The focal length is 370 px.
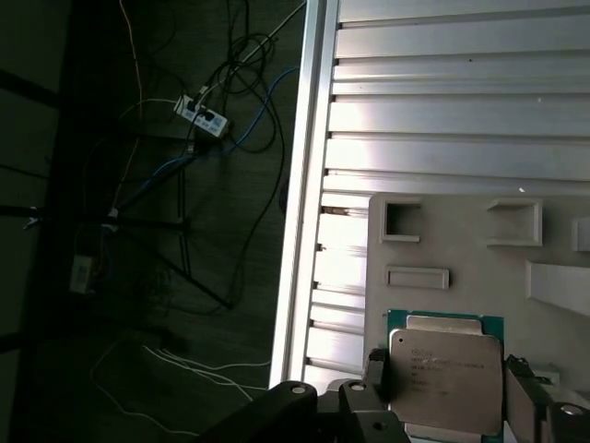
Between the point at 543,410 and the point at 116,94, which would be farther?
the point at 116,94

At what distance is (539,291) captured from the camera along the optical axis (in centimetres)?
28.5

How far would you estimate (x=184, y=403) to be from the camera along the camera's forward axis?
1.192 m

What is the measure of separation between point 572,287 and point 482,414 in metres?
0.137

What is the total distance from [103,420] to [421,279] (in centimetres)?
137.4

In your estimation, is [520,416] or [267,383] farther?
[267,383]

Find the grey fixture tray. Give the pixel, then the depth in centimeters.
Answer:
[461,250], 32.5 centimeters

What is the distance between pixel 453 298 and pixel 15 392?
5.479ft

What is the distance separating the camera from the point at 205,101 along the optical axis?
1243 millimetres

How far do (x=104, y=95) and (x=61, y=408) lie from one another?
1156 millimetres

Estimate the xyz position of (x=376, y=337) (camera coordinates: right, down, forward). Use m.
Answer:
(0.076, 0.100, 0.336)

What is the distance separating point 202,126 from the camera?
3.908 feet

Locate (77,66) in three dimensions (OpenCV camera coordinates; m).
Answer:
(-0.831, -0.622, 1.394)

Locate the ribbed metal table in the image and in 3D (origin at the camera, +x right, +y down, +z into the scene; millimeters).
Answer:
(461,92), at (158, -128, 341)

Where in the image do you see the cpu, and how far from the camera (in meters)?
(444, 370), 0.149 meters

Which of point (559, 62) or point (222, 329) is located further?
point (222, 329)

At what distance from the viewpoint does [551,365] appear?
0.305 meters

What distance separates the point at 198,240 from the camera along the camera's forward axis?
1209 millimetres

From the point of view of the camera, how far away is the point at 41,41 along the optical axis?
130.1 centimetres

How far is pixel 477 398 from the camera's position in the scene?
14.3cm
